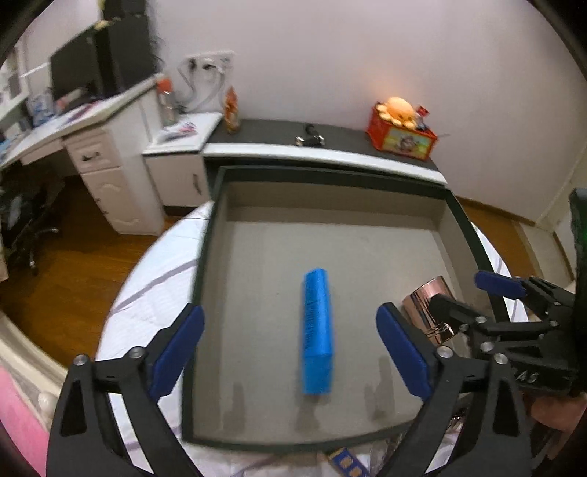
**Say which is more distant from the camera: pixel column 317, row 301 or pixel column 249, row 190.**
Pixel column 249, row 190.

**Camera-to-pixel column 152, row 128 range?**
About 848 mm.

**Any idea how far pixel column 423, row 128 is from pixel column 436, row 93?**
About 279 mm.

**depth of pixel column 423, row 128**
About 923 mm.

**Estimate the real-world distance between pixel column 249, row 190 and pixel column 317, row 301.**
About 135 mm.

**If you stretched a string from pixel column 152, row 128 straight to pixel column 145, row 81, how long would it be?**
About 252 mm.

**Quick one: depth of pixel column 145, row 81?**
About 693 mm.

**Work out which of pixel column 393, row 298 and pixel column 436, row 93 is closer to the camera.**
Pixel column 393, row 298.

